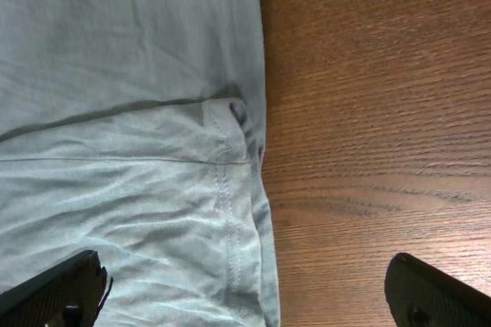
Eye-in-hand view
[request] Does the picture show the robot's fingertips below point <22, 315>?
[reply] No.
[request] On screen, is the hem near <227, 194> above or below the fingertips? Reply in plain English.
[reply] In the picture, the hem near <227, 194> is above the fingertips.
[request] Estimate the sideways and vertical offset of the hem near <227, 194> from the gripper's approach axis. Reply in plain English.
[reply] The sideways and vertical offset from the gripper's axis to the hem near <227, 194> is 10 mm left and 24 mm down.
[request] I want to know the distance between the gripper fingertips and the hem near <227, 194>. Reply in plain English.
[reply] The straight-line distance between the gripper tips and the hem near <227, 194> is 86 mm.
